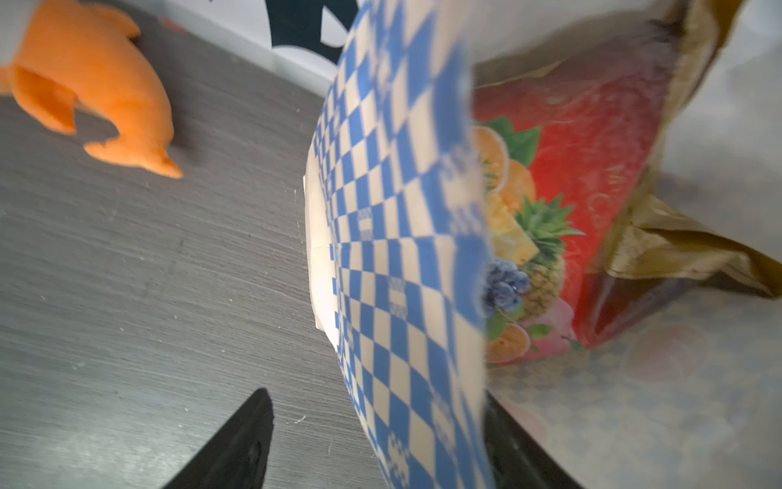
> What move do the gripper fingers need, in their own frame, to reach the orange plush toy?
left by 22.2cm, up by 11.2cm and forward by 16.8cm
